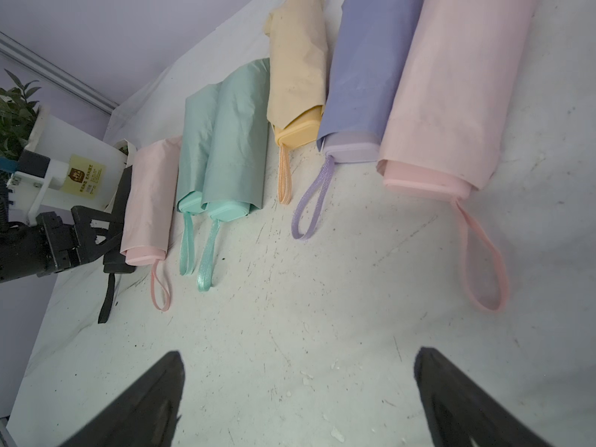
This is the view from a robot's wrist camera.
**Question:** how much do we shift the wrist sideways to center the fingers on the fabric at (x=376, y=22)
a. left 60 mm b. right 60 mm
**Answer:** b. right 60 mm

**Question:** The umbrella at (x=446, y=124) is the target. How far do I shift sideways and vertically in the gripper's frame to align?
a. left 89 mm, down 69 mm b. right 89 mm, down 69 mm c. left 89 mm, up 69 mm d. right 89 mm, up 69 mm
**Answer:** d. right 89 mm, up 69 mm

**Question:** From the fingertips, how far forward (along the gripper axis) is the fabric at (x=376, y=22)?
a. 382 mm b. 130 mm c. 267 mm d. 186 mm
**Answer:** d. 186 mm

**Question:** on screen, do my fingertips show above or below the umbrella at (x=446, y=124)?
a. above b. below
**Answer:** b. below

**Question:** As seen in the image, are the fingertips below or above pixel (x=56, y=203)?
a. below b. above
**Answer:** a. below

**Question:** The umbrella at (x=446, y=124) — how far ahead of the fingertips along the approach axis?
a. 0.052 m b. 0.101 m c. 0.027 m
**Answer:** b. 0.101 m

